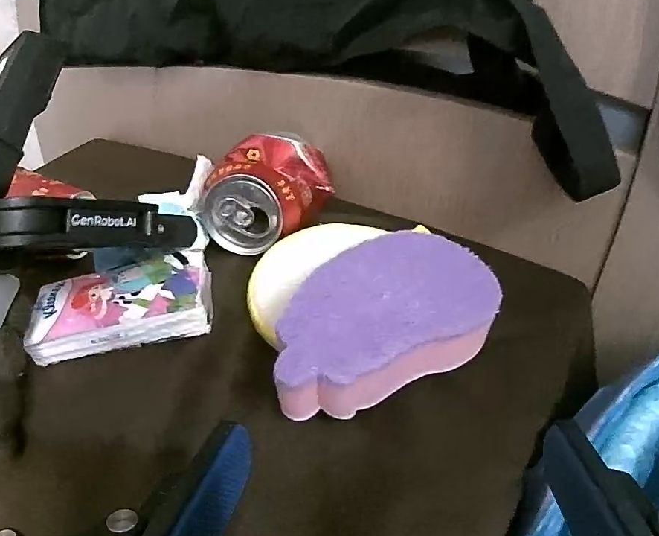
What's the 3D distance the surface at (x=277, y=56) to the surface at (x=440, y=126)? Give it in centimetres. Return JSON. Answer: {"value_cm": 13.8}
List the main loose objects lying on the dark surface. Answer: Crushed red cans, colourful tissue pack, purple-and-pink sponge, yellow-edged white item
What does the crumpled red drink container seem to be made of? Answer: Thin metal, probably aluminium
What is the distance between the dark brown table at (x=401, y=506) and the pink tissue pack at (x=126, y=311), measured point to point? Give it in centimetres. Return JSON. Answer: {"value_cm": 16.4}
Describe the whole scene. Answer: A few small items sit together on a dark brown surface, with a black strap hanging over a beige panel behind them. Dark gripper parts reach in from the edges, and some shiny blue material shows at the lower right.
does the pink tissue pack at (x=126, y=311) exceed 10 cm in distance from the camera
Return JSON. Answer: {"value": true}
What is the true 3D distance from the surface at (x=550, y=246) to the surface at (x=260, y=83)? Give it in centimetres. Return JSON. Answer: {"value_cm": 25.3}
